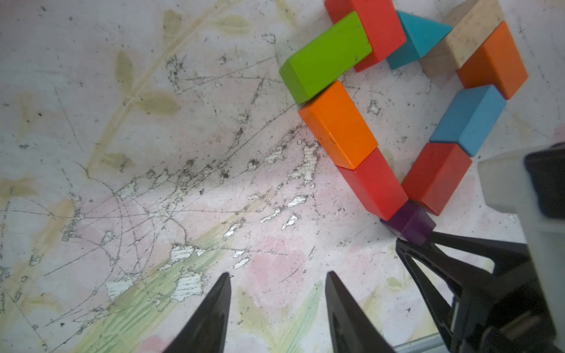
wrist-cam TCP alignment to the orange brick seen at [330, 114]	right by 3.8 centimetres / up by 5.7 centimetres
offset from gripper axis to the teal triangle seen at [424, 31]	right by 11.4 centimetres / up by 11.0 centimetres
Euclidean distance to the green brick seen at [340, 48] from fingertips	14.8 centimetres
approach-axis distance from the jaw tips to the purple cube seen at [410, 224]	8.0 centimetres
